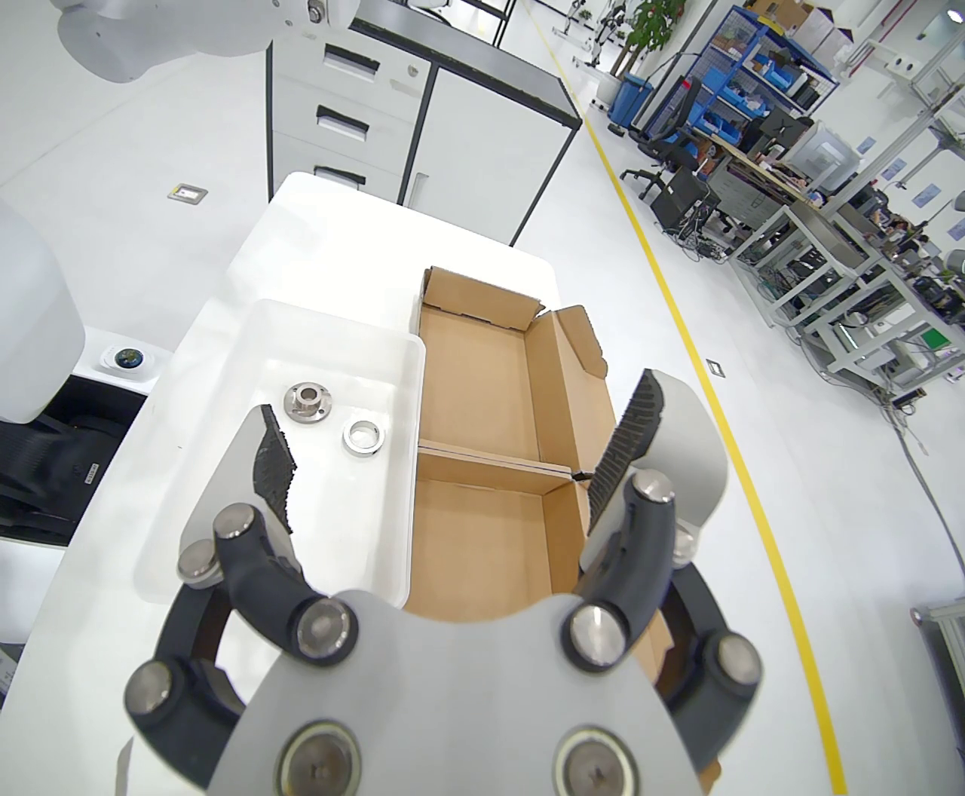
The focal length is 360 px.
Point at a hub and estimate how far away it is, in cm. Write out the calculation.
Position in the image: (308, 403)
Edges: (307, 382), (307, 424)
Span in pixels = 424 - 382 = 42 px
True span ≈ 5.0 cm
Depth = focal length * true span / span in pixels = 360 * 5.0 / 42 = 42.9 cm
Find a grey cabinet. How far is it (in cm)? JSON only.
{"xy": [421, 97], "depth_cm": 87.2}
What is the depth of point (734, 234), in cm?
390.3
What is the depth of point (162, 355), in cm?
72.2
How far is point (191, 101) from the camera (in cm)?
192.1
